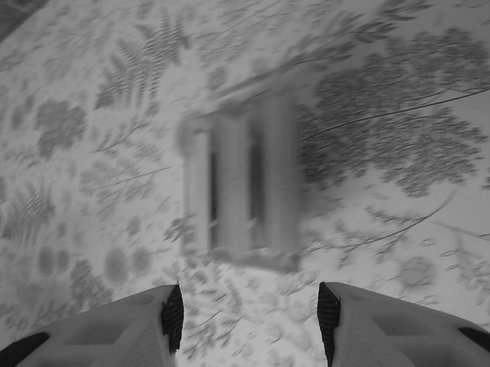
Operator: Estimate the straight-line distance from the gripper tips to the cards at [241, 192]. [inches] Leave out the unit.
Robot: 3.4
